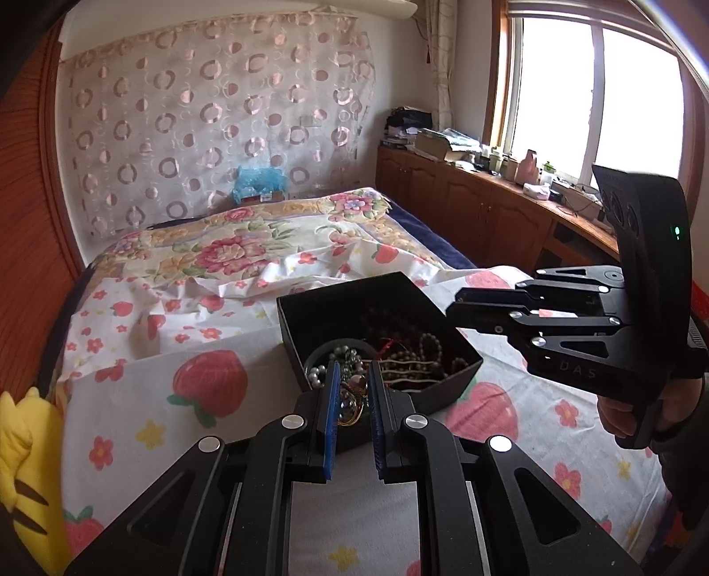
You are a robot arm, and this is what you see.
- the surface at (140, 342) depth from viewpoint: 505 millimetres
- camera-nearest of the surface at (481, 222) and the surface at (372, 448): the surface at (372, 448)
- the surface at (272, 362) range from camera: 243 millimetres
